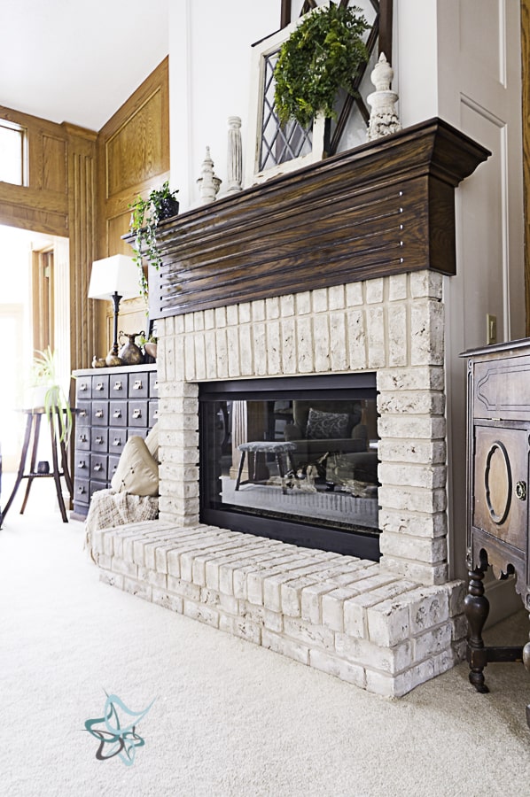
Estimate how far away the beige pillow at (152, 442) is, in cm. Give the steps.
Opposite edges: (156, 422), (156, 461)
Actual size ≈ 20.8 cm
Size in pixels = 461 - 422 = 39 px
Focal length ≈ 600 px
Depth = focal length × actual size / size in pixels = 600 × 20.8 / 39 = 320.0 cm
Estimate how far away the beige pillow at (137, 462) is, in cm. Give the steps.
Opposite edges: (134, 435), (134, 495)
Actual size ≈ 30.9 cm
Size in pixels = 495 - 435 = 60 px
Depth = focal length × actual size / size in pixels = 600 × 30.9 / 60 = 309.0 cm
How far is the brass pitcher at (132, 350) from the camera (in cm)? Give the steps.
Opposite edges: (132, 333), (132, 365)
Actual size ≈ 20.8 cm
Size in pixels = 365 - 333 = 32 px
Depth = focal length × actual size / size in pixels = 600 × 20.8 / 32 = 390.0 cm
